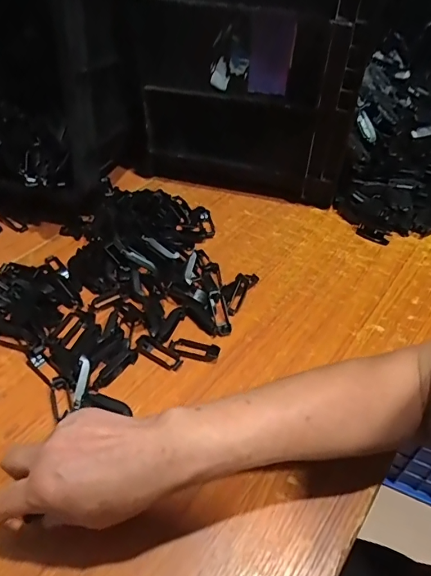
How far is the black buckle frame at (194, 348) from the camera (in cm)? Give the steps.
Edge pixels: (168, 345), (219, 355)
True size ≈ 5.7 cm
Size in the image = sqrt((219 - 168)^2 + (355 - 345)^2) = 52 px
Focal length ≈ 430 px
Depth = focal length * true size / size in the image = 430 * 5.7 / 52 = 47.1 cm
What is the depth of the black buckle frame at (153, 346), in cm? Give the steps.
Edge pixels: (136, 340), (180, 366)
True size ≈ 5.6 cm
Size in the image = sqrt((180 - 136)^2 + (366 - 340)^2) = 51 px
Depth = focal length * true size / size in the image = 430 * 5.6 / 51 = 47.2 cm
